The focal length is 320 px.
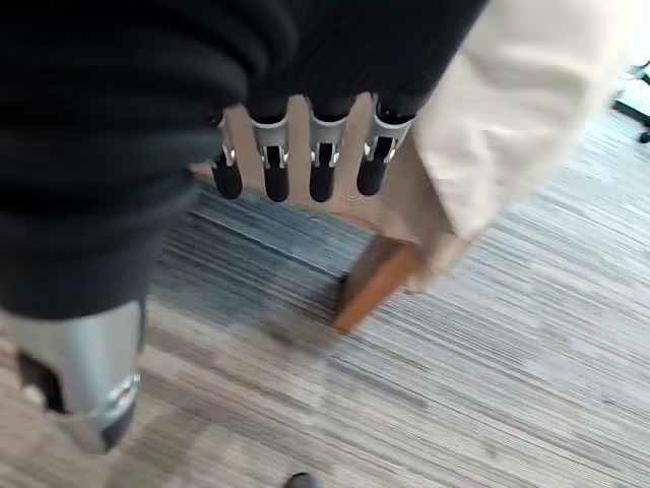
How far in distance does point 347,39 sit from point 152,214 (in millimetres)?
52

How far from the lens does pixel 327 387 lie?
52.8cm

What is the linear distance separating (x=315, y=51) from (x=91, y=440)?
0.123m

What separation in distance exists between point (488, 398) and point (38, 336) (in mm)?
689

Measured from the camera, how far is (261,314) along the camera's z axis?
0.561 metres

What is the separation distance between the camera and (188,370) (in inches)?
19.28

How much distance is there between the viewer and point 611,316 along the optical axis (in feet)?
2.591

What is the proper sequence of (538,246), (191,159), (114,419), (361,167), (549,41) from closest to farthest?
(191,159) < (114,419) < (361,167) < (549,41) < (538,246)

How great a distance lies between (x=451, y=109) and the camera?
0.209 meters

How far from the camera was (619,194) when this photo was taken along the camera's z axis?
1052 mm

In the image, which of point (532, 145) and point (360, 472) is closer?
point (532, 145)

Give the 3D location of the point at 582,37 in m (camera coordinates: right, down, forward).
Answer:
(0.161, -0.137, 0.192)

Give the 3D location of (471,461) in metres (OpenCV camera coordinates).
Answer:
(0.256, 0.330, 0.531)

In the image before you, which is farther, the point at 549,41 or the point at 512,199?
the point at 512,199

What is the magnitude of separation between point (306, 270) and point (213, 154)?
0.559 meters

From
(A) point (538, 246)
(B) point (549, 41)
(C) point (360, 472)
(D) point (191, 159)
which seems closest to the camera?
(D) point (191, 159)

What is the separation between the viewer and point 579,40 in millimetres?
192

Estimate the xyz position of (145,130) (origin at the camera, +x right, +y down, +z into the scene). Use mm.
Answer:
(-28, -22, 53)

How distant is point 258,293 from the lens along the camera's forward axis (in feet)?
1.899

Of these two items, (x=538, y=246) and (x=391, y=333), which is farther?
(x=538, y=246)

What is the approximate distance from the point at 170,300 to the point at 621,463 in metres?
0.890

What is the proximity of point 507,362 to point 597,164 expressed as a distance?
931 mm

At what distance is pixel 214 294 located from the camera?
1.827 feet
